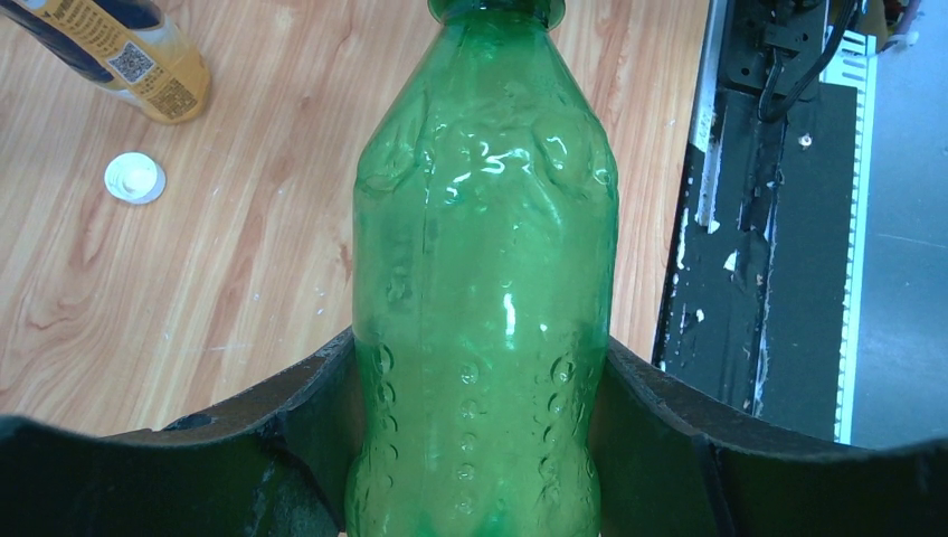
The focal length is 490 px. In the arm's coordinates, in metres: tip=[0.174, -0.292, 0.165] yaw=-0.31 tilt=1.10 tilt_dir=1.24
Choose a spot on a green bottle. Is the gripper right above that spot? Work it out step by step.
Green bottle: at (483, 280)
Where the gripper would land: (478, 329)
Offset right in the image ≈ -0.001 m
Offset up in the image ≈ 0.005 m
Image right, in the arm's axes = (cos(yaw), sin(yaw)) = (cos(-0.31), sin(-0.31)) = (0.952, -0.305)
Image up, in the arm's axes = (-sin(yaw), cos(yaw)) = (0.305, 0.952)
Move = offset right × image right + offset up × image up = -0.001 × (0.952, -0.305) + 0.005 × (0.305, 0.952) = (0.001, 0.005) m
New position = tip + move = (0.174, -0.292) + (0.001, 0.005) = (0.175, -0.287) m
Distance to move = √(0.001² + 0.005²) = 0.005 m
Lined up (within 0.02 m)? 0.005 < 0.02, so yes
